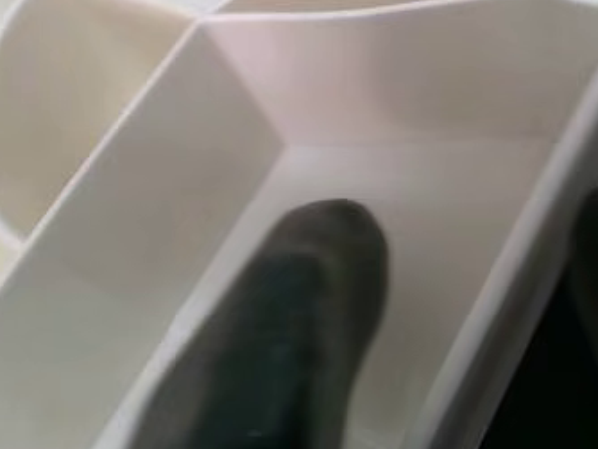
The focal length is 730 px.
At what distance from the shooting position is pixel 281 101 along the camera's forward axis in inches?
5.12

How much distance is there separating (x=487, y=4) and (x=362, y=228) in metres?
0.036

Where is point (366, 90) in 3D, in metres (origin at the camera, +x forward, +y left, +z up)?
(0.121, -0.011, 0.023)

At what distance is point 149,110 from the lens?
0.122 meters

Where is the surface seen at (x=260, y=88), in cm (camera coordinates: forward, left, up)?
(13.0, 0.7, 2.4)

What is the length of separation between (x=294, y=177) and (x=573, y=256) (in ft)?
0.213

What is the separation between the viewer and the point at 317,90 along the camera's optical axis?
4.92 inches

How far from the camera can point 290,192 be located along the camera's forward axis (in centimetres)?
13.2

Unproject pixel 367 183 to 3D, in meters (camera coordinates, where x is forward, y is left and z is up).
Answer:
(0.123, -0.012, 0.007)

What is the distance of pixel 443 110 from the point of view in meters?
0.117

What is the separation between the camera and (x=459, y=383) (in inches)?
2.94

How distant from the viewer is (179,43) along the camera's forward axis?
4.87 inches

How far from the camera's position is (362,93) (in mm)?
122

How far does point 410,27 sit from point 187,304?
0.197 feet

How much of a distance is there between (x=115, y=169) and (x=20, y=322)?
0.027 metres

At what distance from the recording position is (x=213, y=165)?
13.0 cm
